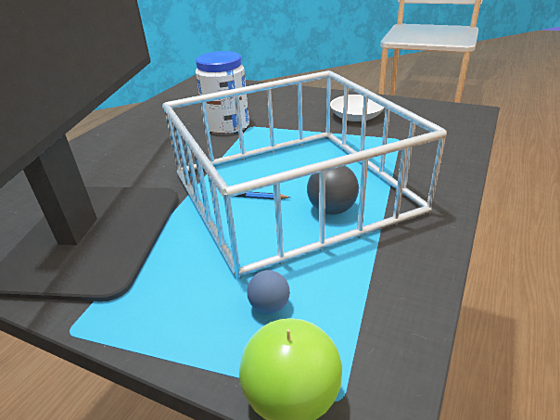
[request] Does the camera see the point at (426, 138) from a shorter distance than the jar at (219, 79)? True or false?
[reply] true
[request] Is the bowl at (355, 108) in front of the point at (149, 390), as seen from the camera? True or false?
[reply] false
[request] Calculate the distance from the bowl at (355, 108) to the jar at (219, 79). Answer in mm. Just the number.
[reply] 280
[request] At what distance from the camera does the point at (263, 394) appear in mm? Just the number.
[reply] 294
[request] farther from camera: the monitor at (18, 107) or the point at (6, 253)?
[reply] point at (6, 253)
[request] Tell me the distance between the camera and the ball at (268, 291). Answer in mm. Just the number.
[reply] 402
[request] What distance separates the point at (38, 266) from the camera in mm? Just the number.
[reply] 492
